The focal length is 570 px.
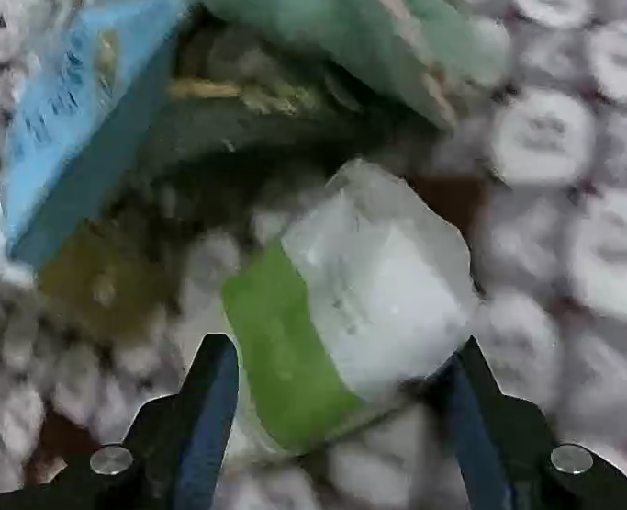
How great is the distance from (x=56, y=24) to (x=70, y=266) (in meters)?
0.111

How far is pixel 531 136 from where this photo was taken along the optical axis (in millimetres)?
135

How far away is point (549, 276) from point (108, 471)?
9.9cm

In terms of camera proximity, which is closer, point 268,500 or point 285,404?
point 285,404

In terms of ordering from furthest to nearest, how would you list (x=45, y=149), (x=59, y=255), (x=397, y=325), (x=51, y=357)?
1. (x=51, y=357)
2. (x=59, y=255)
3. (x=45, y=149)
4. (x=397, y=325)

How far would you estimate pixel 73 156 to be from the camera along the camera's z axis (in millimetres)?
121

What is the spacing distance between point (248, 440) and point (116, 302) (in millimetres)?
71

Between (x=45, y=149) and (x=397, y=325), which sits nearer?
(x=397, y=325)

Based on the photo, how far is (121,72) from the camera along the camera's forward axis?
12.1cm

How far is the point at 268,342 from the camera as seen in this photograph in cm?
12.6

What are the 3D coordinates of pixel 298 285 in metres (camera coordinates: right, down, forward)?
(-0.003, 0.007, 0.125)

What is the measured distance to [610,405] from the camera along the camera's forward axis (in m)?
0.106

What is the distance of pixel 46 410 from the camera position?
19.7cm

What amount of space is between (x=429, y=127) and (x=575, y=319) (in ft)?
0.220

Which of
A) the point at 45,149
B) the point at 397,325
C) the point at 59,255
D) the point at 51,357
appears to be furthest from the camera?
the point at 51,357

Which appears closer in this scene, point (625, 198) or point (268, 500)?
point (625, 198)

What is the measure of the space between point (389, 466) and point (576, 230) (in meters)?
0.070

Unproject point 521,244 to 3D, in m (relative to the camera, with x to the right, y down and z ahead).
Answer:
(0.049, -0.002, 0.128)

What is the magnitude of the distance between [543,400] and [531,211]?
0.147ft

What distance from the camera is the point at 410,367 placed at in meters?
0.109

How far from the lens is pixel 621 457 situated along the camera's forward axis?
0.102 metres

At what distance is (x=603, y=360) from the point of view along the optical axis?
11.0cm

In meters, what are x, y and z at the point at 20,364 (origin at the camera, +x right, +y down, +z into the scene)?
(-0.123, 0.048, 0.214)
